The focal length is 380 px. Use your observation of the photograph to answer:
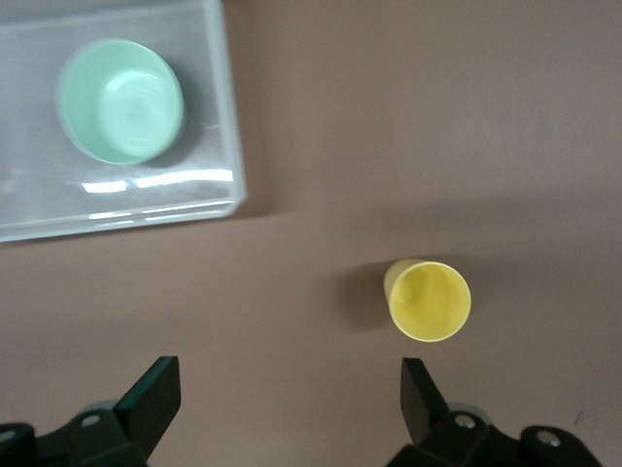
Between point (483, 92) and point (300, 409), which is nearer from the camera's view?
point (483, 92)

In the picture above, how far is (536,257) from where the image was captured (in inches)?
16.74

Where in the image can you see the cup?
(429, 300)

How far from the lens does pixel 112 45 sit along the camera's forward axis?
0.385 metres

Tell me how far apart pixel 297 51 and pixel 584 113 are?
32.0 centimetres

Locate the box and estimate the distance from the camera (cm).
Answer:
(225,146), 41.1 cm

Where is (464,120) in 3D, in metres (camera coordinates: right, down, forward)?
(0.164, -0.128, 0.409)

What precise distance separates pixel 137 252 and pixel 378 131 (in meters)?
0.300

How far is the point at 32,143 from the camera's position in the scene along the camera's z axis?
0.411m

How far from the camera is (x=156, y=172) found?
41.5 cm

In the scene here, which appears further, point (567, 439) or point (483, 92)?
point (483, 92)

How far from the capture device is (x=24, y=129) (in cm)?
41.0

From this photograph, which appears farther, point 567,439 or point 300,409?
point 300,409

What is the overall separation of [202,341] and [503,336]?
13.77 inches

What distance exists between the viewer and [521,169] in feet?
1.361

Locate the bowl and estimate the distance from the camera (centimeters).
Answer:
(120, 100), 40.6 centimeters

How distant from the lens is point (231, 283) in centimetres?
42.7

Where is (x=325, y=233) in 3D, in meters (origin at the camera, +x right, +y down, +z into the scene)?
(0.012, -0.004, 0.421)

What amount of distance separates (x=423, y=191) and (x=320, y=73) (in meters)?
0.170

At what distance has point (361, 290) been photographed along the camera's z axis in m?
0.428
